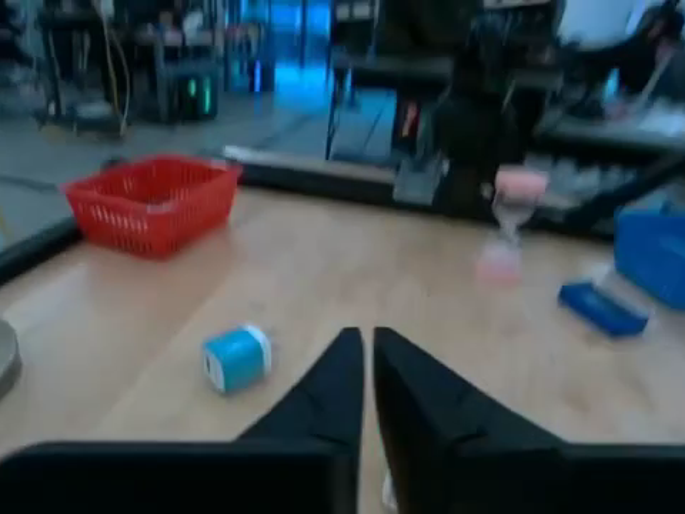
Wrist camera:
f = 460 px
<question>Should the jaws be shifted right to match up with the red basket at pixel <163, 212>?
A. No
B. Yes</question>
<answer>A.</answer>
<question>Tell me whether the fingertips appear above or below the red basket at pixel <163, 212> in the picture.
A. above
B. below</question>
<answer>B.</answer>
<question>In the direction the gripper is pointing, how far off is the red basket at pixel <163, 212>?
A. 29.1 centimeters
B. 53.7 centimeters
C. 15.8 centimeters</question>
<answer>A.</answer>
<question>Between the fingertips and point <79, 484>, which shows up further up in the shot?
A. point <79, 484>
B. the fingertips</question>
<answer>B.</answer>
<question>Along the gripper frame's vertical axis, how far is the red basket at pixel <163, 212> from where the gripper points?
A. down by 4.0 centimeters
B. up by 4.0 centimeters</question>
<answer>A.</answer>
